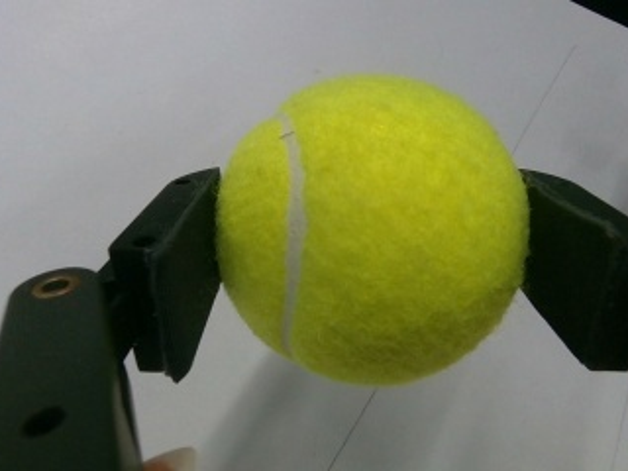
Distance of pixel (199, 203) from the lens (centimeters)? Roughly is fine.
Pixel (199, 203) appears at a camera distance of 9 centimeters.

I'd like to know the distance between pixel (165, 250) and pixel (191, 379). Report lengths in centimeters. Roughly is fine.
Pixel (191, 379) lies at a distance from pixel (165, 250) of about 10 centimeters.

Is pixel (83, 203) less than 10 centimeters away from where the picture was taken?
No.

